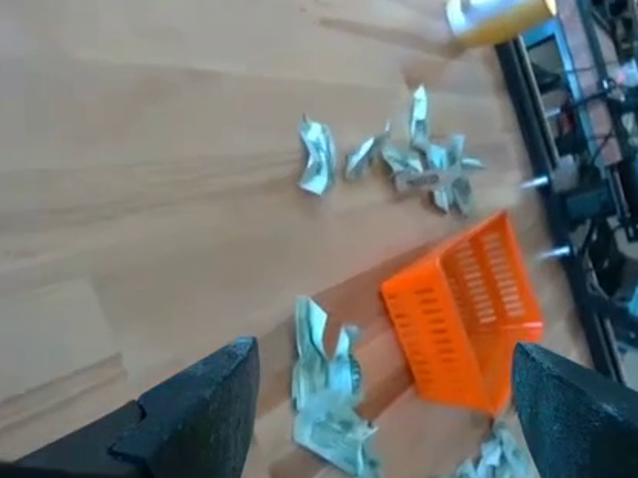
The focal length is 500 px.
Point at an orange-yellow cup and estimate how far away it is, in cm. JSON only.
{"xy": [492, 28], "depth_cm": 56.4}
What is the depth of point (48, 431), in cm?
17.4
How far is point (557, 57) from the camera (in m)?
1.63
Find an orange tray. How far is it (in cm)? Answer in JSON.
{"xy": [461, 358], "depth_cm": 31.7}
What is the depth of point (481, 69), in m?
0.64
